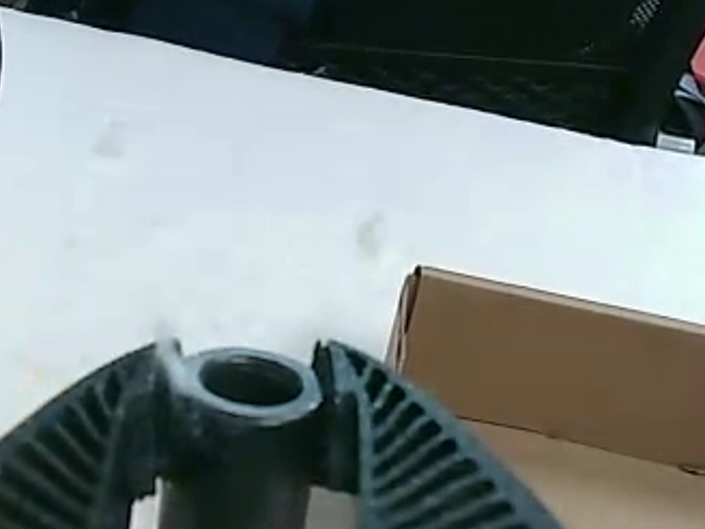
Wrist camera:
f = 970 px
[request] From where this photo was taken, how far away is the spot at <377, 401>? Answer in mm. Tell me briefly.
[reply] The z-distance from the camera to the spot at <377, 401> is 119 mm.
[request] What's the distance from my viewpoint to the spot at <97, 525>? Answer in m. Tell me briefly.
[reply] The z-distance from the camera to the spot at <97, 525> is 0.096 m.
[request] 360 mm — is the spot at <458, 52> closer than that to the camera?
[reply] No
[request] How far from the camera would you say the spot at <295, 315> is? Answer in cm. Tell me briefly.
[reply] The distance between the lens and the spot at <295, 315> is 32.5 cm.
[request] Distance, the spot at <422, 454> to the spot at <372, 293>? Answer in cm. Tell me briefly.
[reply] Measured point to point, the spot at <422, 454> and the spot at <372, 293> are 23.5 cm apart.
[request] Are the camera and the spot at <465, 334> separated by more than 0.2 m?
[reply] Yes
